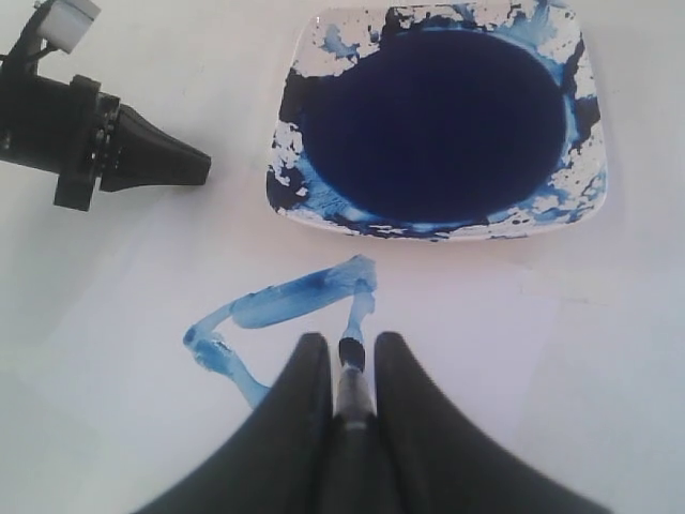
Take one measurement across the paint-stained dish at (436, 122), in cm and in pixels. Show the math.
Physical size ≈ 24.2 cm
Edges: (275, 130), (598, 115)
Size in the image = √((598 - 275)² + (130 - 115)²) = 323 px
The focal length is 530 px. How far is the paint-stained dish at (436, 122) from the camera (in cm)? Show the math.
Distance = focal length · physical size / size in the image = 530 · 24.2 / 323 = 39.7 cm
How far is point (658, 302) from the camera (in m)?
0.316
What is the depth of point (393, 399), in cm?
8.8
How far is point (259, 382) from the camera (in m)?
0.329
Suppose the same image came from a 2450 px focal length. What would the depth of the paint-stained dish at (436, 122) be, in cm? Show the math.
Distance = focal length · physical size / size in the image = 2450 · 24.2 / 323 = 183.6 cm
